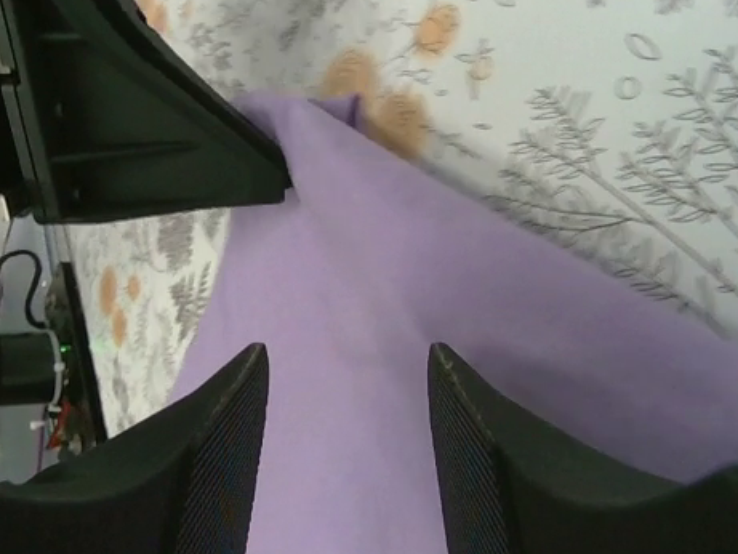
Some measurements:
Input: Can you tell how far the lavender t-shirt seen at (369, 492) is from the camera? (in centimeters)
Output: 21.4 centimetres
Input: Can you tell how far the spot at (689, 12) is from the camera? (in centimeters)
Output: 16.4 centimetres
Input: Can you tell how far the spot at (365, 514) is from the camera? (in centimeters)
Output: 21.4 centimetres
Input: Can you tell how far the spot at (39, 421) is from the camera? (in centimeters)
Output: 60.8 centimetres
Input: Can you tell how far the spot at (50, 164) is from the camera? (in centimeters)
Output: 20.7 centimetres
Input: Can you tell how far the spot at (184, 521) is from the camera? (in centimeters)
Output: 7.5 centimetres
